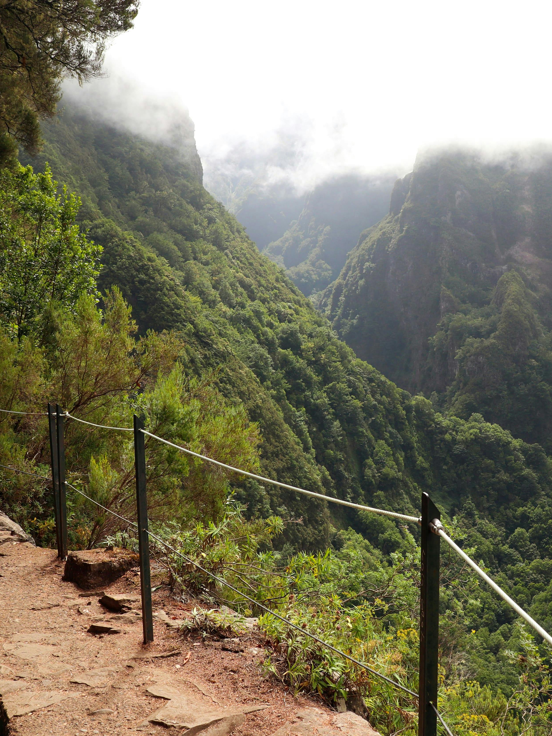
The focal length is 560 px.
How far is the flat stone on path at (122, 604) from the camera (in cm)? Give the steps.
Opposite edges: (99, 602), (139, 603)
Real span: about 25.2 cm
Span in pixels = sqrt((139 - 99)^2 + (603 - 602)^2) = 40 px
Distance from the camera = focal length * real span / span in pixels = 560 * 25.2 / 40 = 352.8 cm
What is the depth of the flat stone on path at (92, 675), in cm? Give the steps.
Opposite edges: (69, 680), (120, 669)
Real span: about 26.0 cm
Span in pixels = sqrt((120 - 69)^2 + (680 - 669)^2) = 52 px
Distance from the camera = focal length * real span / span in pixels = 560 * 26.0 / 52 = 280.0 cm
